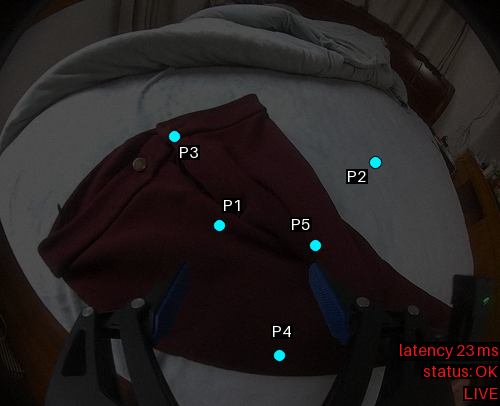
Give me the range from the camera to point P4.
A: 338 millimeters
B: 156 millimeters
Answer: B
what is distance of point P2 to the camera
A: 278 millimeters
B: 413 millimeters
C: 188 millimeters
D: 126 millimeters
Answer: B
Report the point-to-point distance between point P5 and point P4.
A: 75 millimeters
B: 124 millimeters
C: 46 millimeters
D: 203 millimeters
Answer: B
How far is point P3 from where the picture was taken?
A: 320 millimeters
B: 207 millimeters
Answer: B
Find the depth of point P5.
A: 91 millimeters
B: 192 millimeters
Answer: B
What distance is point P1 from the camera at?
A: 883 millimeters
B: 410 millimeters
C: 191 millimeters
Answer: C
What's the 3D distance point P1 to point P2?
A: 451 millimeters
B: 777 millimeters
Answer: A
